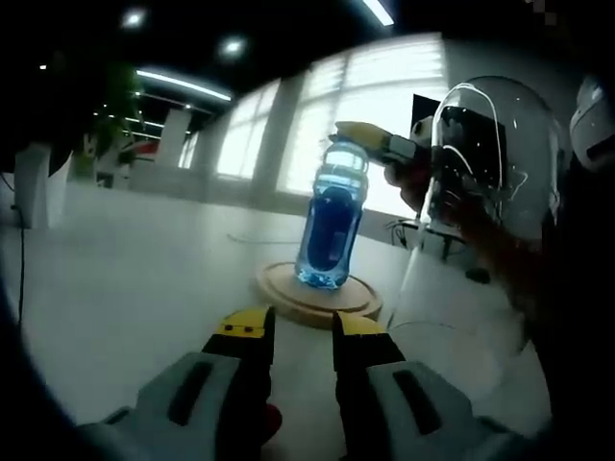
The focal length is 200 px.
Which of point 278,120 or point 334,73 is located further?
point 278,120

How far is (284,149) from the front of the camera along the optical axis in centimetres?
241.5

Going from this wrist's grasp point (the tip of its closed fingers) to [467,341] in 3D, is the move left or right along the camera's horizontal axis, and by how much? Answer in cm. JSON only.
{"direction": "right", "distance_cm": 19.2}

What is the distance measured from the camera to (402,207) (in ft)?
4.53

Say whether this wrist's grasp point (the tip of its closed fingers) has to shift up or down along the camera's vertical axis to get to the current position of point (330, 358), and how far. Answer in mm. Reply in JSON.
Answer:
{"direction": "down", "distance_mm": 60}

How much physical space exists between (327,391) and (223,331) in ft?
0.28

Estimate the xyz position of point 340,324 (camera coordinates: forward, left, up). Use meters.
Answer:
(0.100, -0.015, -0.054)

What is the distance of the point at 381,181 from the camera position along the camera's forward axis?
4.950 ft

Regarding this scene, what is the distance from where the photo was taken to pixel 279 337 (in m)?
0.16

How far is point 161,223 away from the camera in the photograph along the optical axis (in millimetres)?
399

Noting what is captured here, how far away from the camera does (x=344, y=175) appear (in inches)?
8.99

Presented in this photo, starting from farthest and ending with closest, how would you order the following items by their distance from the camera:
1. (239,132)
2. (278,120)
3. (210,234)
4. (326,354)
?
(239,132) > (278,120) > (210,234) > (326,354)

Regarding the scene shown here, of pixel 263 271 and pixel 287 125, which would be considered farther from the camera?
pixel 287 125

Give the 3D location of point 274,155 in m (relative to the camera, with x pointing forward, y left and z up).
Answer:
(2.560, 0.516, 0.912)

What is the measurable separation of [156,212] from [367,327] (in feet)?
2.12

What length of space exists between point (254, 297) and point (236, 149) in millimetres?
3760

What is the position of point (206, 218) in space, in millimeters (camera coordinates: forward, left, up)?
(599, 350, 17)

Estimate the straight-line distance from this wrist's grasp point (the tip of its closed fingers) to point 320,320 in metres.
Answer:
0.08

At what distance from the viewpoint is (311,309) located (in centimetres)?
19.6

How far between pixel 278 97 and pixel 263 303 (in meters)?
3.28

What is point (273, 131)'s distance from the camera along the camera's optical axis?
2656mm

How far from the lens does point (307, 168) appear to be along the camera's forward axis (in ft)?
6.93

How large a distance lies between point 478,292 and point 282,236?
57.5cm

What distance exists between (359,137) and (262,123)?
10.487 ft

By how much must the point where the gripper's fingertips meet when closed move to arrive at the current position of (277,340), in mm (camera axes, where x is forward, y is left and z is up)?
(27, 28, -49)

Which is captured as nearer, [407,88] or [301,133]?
[407,88]

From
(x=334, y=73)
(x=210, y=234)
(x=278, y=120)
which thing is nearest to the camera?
(x=210, y=234)
